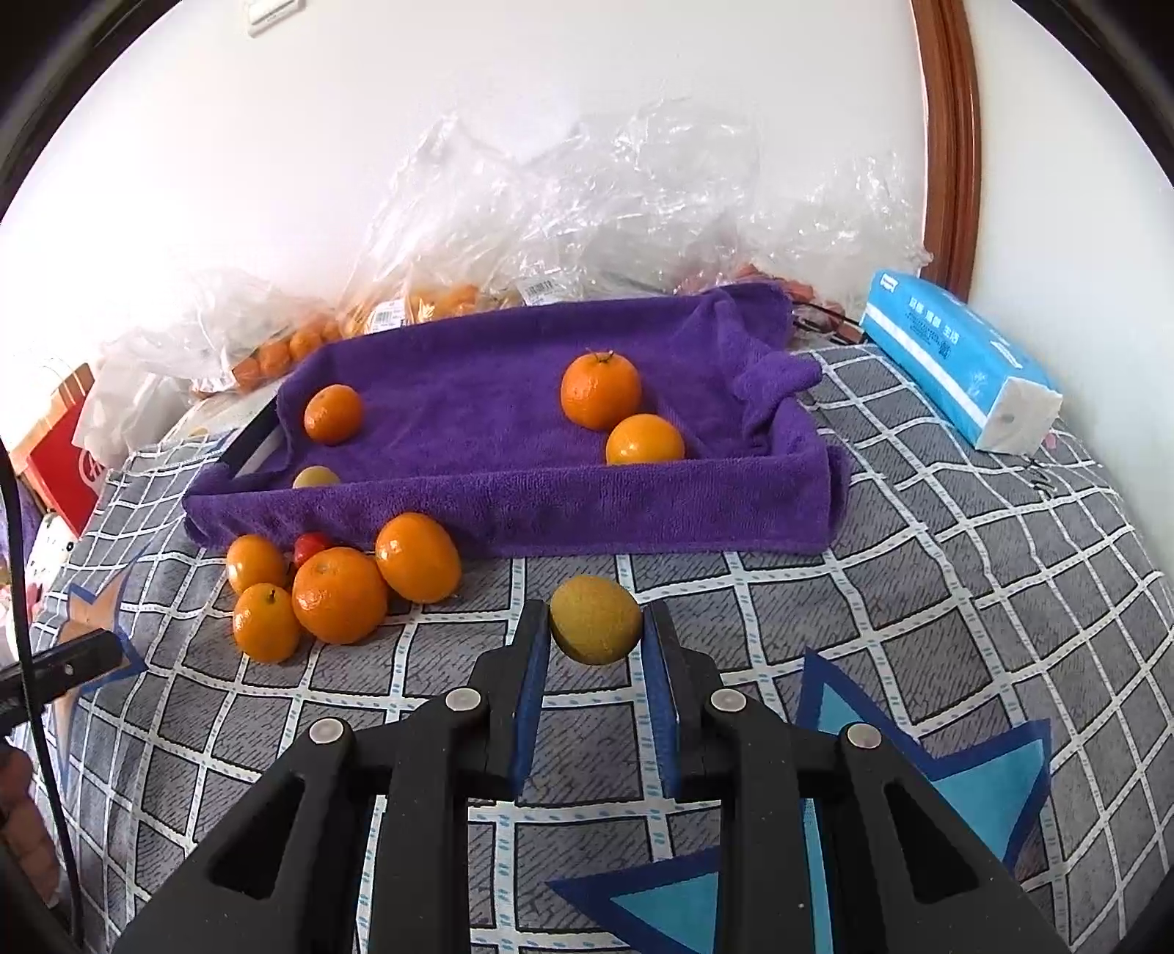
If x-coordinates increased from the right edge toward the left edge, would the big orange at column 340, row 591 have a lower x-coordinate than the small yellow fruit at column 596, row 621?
no
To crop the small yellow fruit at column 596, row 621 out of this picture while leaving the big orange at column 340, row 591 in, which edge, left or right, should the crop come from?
right
